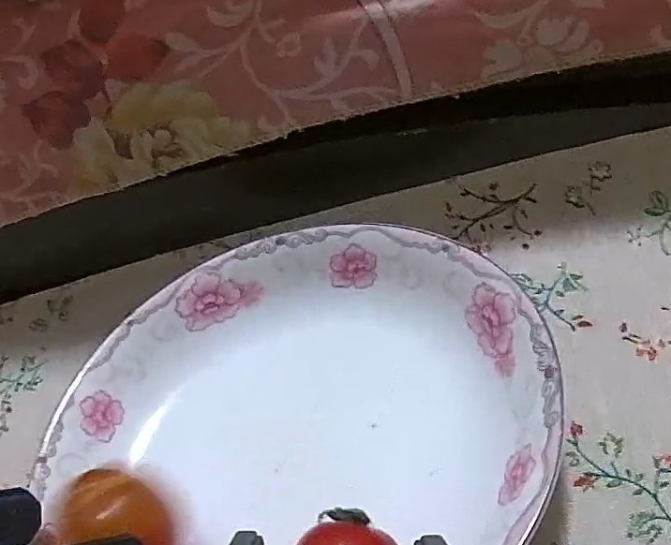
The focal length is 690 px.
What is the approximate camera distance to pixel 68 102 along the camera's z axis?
11.94 inches

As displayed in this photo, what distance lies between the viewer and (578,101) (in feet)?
0.87

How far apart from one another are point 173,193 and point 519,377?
18.8 centimetres

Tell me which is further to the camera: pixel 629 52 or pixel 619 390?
pixel 629 52

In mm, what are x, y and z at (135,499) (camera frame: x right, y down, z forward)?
(-62, 68, 200)

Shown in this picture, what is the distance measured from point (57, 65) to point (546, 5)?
0.21 metres

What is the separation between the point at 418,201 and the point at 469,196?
0.072 ft

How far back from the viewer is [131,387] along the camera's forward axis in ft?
0.87

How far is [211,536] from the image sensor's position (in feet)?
0.72

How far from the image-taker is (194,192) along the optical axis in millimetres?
320

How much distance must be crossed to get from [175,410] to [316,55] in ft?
0.50

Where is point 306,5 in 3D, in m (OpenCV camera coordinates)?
(-0.011, -0.108, 0.267)

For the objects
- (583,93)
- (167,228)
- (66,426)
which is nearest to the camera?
(66,426)

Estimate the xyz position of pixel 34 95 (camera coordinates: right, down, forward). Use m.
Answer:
(-0.142, -0.089, 0.305)

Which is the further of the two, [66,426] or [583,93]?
[583,93]

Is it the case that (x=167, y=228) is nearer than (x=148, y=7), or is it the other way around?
(x=148, y=7)

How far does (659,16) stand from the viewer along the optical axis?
237 millimetres

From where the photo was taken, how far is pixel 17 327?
0.36 m

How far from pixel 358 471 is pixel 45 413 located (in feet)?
0.55

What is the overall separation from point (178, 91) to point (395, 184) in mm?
103

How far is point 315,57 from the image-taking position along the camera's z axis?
273mm

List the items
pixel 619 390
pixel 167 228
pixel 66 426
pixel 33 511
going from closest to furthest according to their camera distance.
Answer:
1. pixel 33 511
2. pixel 619 390
3. pixel 66 426
4. pixel 167 228

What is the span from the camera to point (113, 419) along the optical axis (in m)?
0.26
